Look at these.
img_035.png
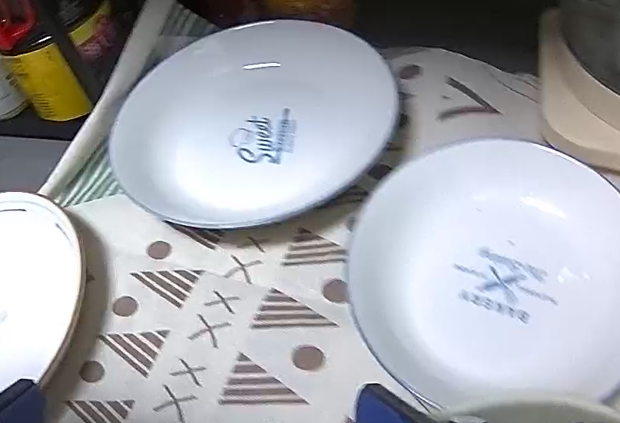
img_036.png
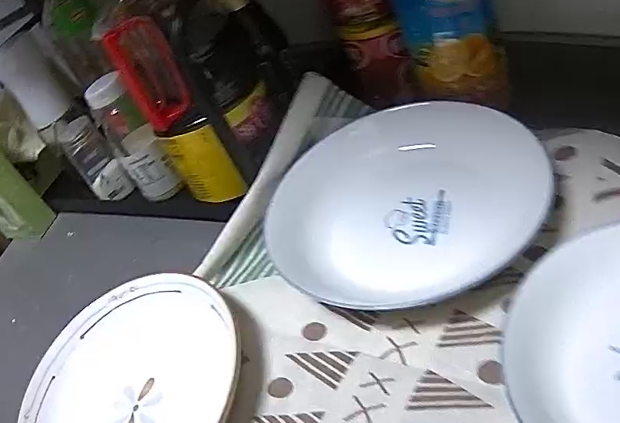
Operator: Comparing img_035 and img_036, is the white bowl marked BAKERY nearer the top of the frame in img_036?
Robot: No.
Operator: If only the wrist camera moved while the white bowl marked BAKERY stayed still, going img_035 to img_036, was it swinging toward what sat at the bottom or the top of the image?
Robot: The top.
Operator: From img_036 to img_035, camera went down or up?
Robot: Down.
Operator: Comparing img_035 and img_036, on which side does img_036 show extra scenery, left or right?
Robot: Left.
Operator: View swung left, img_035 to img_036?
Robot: Yes.
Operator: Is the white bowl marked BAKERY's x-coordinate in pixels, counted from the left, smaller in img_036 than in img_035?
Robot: No.
